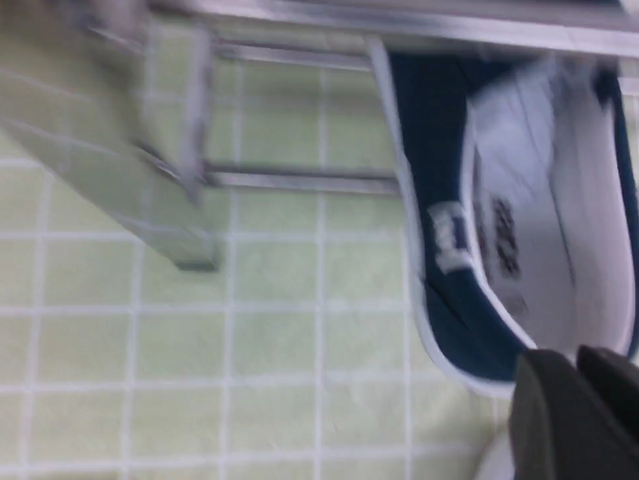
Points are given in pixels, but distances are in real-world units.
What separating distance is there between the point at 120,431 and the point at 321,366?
10.4cm

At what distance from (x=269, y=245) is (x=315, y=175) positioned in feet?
0.152

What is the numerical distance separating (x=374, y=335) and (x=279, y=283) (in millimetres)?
58

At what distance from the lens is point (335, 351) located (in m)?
0.315

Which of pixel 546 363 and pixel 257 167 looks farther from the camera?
pixel 257 167

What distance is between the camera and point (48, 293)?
0.307 m

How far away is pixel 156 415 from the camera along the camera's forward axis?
0.302 m

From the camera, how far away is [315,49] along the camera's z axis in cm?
34.4

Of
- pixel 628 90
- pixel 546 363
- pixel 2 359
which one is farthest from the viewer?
pixel 628 90

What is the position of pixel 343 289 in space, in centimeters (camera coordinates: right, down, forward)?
(1.3, 2.7, 32.1)

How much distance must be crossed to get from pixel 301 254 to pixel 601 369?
8.93 inches

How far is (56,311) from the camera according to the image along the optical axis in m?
0.306

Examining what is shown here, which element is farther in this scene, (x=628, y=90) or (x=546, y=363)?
(x=628, y=90)

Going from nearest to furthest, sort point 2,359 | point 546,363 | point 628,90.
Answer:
point 546,363 → point 2,359 → point 628,90

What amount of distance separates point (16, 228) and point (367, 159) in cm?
18.5

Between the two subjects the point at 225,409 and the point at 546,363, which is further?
the point at 225,409

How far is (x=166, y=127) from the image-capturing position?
32.7 cm

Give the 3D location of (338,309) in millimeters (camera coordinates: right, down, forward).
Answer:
(10, 37, 319)

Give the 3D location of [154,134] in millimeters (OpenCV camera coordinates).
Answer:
(-88, -56, 325)

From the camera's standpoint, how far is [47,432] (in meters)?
0.296

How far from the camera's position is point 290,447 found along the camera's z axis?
1.003 feet

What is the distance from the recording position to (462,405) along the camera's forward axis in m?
0.317

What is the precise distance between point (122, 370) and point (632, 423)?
261mm
